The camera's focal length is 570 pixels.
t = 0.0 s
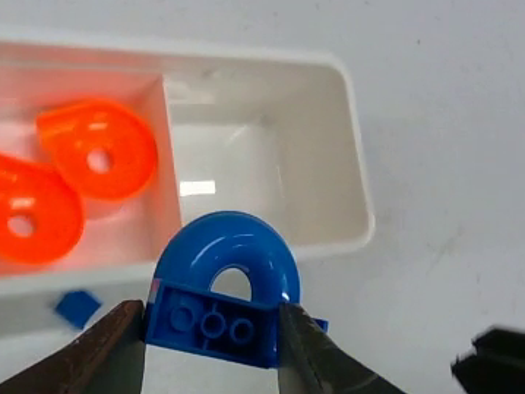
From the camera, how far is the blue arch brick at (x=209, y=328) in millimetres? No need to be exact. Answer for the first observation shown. Around 151 millimetres
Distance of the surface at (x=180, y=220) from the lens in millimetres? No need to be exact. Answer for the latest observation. Around 250 millimetres
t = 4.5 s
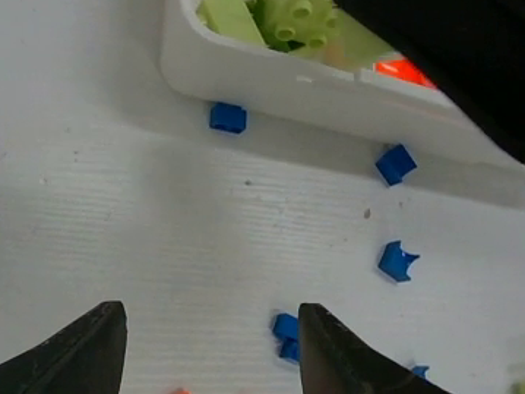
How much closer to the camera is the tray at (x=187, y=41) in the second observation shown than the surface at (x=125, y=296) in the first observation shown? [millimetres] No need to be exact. 47 millimetres
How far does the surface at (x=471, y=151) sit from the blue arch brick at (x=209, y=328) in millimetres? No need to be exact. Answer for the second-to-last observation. Around 316 millimetres
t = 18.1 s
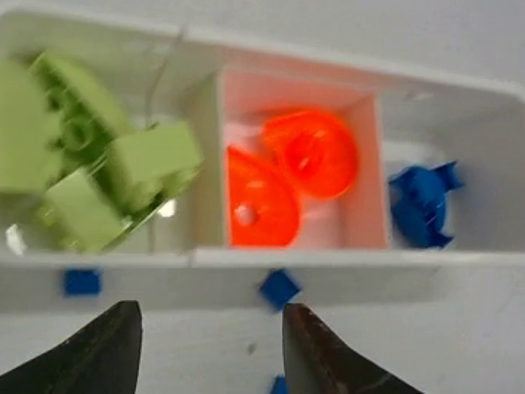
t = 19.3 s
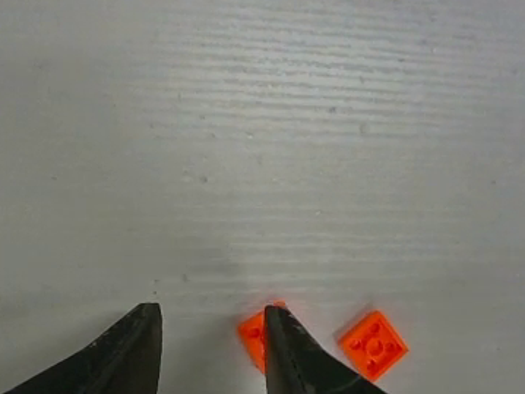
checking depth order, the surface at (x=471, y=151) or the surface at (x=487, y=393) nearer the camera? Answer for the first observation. The surface at (x=487, y=393)
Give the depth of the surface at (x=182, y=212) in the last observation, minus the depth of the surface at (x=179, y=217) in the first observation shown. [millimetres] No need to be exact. -90 millimetres
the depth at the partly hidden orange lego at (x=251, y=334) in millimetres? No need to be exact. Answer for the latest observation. Around 163 millimetres
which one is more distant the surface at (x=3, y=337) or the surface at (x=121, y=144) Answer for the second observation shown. The surface at (x=121, y=144)
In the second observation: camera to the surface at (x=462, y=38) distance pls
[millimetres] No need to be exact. Around 146 millimetres
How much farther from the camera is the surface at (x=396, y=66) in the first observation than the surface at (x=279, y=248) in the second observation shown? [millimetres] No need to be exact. 117 millimetres
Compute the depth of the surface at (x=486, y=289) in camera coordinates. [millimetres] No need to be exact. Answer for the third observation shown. Around 362 millimetres
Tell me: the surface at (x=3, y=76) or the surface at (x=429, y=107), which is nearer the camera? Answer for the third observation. The surface at (x=3, y=76)
